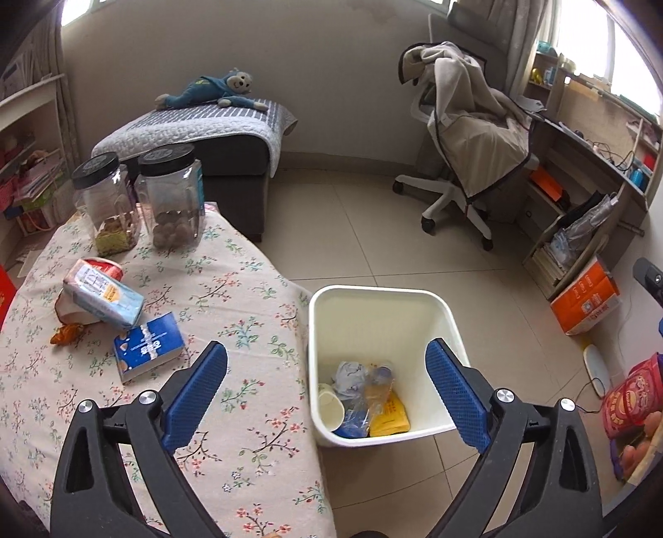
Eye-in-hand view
Which is more close to camera, the plush monkey seen at [220, 89] or the white waste bin seen at [373, 315]?
It looks like the white waste bin is nearer.
Which has the lower depth value, the blue booklet-like pack seen at [149, 348] or the paper cup seen at [330, 408]?
The blue booklet-like pack, I think.
Give the depth of the crushed plastic bottle seen at [379, 385] relative to the camera. Give it in cm.
Around 48.4 cm.
Please tell me the depth of the floral tablecloth seen at [249, 414] as seen from the camera. Give it in cm.
The camera is 23.3 cm from the floral tablecloth seen at [249, 414].
